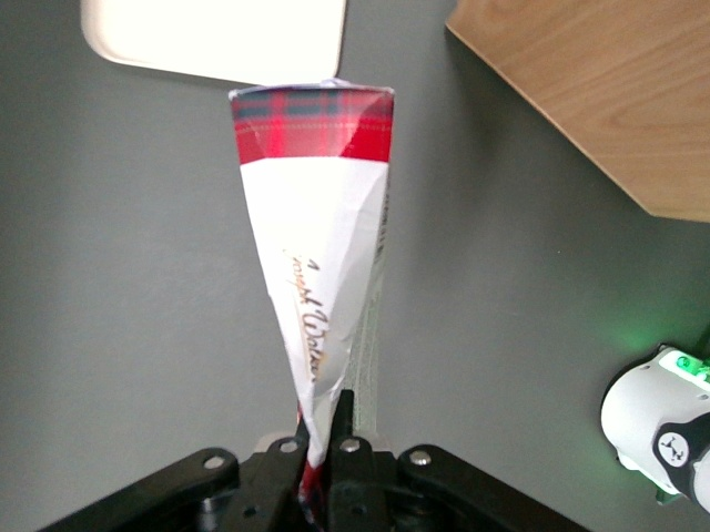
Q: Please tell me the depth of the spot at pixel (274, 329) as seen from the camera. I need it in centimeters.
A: 54.8 centimeters
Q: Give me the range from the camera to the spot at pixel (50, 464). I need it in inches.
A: 22.1 inches
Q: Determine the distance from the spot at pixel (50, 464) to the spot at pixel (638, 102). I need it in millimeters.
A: 782 millimeters
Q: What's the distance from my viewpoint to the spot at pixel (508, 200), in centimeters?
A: 53.6 centimeters
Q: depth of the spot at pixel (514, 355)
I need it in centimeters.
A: 58.3 centimeters
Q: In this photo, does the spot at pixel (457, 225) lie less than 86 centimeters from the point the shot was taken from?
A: Yep
